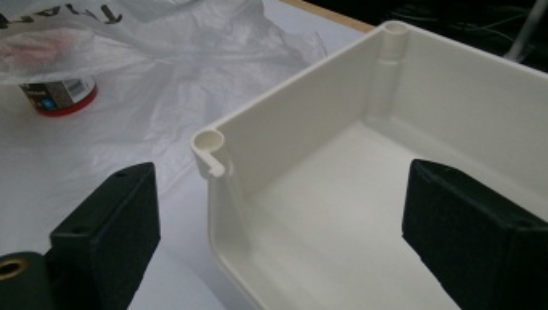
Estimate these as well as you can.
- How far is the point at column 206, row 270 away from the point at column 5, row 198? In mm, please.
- About 178 mm.
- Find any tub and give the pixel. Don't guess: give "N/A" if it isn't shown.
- column 298, row 116
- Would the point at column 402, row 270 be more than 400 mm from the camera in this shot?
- No.
